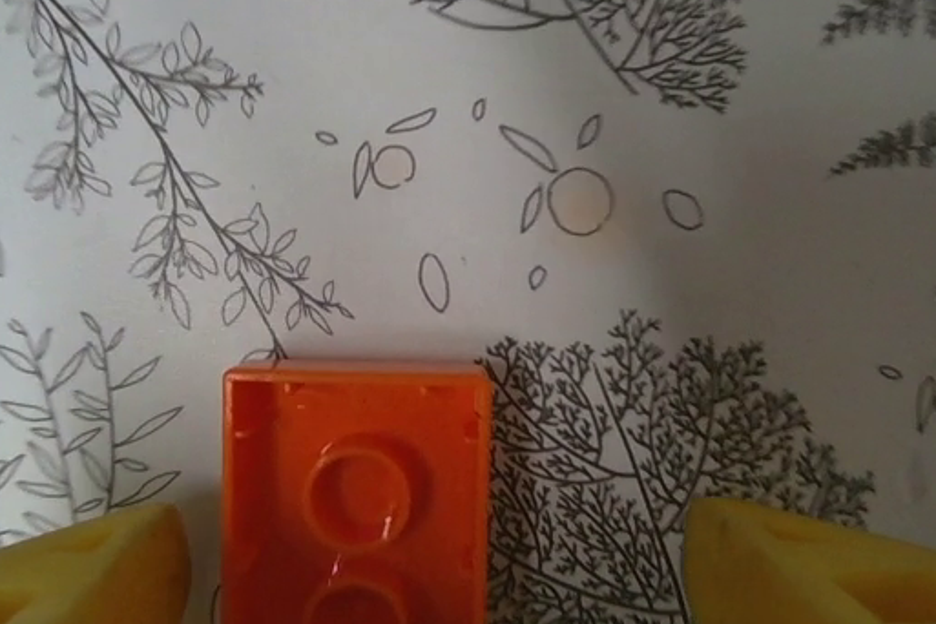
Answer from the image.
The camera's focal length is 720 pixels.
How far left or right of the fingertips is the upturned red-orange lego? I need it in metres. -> Left: 0.010 m
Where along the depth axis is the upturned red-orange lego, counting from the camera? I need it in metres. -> Approximately 0.088 m
